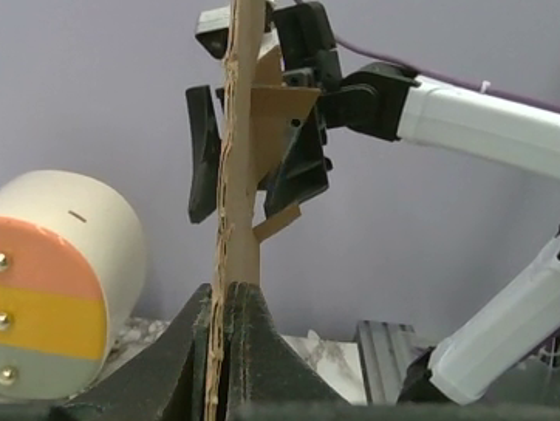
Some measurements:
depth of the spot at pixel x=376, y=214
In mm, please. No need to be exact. around 906 millimeters
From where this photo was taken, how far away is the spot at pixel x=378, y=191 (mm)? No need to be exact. around 892 millimeters
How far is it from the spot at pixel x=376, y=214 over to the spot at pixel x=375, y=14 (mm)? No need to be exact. around 284 millimeters
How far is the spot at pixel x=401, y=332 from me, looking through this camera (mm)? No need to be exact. around 985 millimeters
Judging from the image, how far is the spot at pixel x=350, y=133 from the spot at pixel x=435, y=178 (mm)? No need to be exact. around 142 millimeters
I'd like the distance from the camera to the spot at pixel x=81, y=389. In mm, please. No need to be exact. around 705 millimeters
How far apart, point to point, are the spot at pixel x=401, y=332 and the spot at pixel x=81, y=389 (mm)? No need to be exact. around 514 millimeters
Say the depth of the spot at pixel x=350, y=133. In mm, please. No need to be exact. around 853 millimeters
